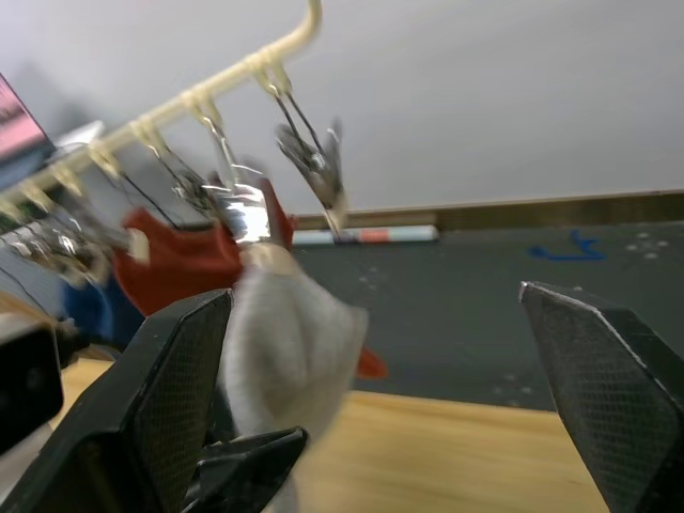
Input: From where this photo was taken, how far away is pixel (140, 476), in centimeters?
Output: 5.9 cm
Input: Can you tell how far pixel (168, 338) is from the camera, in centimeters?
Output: 7.1 cm
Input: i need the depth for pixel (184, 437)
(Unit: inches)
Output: 2.8 in
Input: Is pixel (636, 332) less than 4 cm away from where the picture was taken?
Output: no
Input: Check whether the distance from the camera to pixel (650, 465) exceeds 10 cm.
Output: no
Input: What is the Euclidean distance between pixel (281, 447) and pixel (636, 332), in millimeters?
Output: 105 mm
